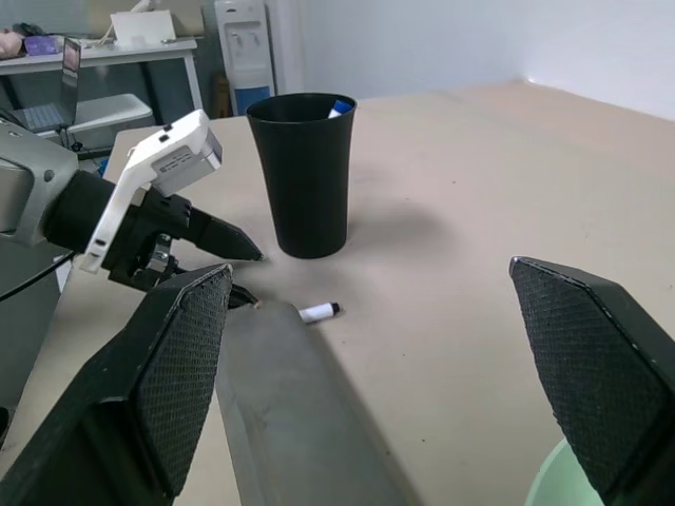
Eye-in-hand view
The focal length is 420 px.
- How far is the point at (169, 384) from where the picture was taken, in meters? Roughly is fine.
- 0.07 m or so.
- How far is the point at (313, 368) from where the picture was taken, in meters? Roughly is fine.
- 0.22 m or so.
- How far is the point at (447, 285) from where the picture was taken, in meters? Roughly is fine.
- 0.30 m or so.
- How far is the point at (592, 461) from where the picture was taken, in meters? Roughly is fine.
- 0.07 m or so.
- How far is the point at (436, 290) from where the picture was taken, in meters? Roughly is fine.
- 0.30 m or so.
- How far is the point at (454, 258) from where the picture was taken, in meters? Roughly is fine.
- 0.33 m or so.
